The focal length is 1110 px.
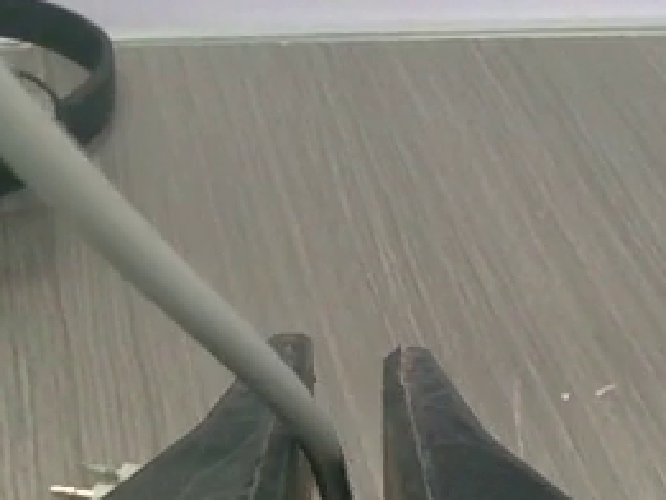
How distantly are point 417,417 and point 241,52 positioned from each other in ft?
1.540

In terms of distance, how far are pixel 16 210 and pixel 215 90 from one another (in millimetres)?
123

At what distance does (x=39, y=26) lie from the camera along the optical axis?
1.758 feet

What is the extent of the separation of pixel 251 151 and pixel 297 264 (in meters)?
0.075

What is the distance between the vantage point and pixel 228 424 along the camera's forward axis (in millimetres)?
112

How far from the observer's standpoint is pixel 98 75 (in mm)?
480

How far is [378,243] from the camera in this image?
18.56 inches

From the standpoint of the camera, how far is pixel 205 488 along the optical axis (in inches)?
3.67

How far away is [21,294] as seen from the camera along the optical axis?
42.4 cm

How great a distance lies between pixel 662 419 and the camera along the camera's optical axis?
0.421 m

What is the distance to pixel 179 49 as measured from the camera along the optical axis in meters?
0.559

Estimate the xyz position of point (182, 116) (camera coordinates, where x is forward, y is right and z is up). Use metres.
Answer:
(0.519, -0.070, 0.063)

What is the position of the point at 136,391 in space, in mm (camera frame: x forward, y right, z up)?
(399, -70, -51)

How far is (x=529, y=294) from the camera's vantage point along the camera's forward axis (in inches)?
18.19

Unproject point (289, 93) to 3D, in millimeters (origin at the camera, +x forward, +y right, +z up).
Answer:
(542, -21, 77)
